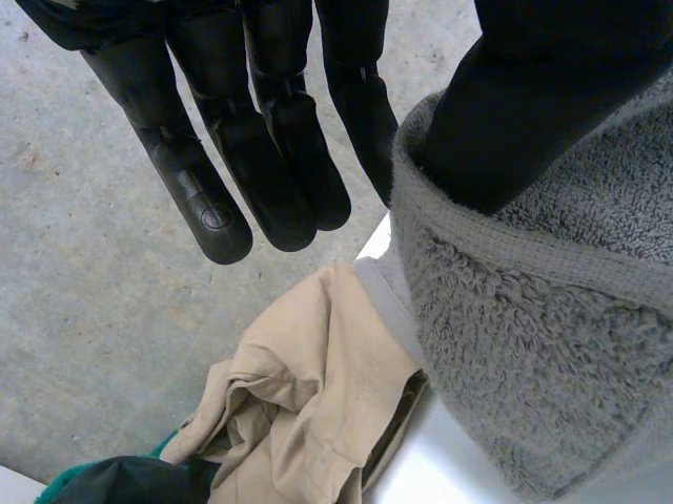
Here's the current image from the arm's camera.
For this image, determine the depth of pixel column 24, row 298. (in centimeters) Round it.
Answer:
49 cm
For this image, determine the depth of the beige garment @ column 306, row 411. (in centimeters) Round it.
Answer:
33 cm
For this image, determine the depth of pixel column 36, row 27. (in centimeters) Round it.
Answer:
48 cm
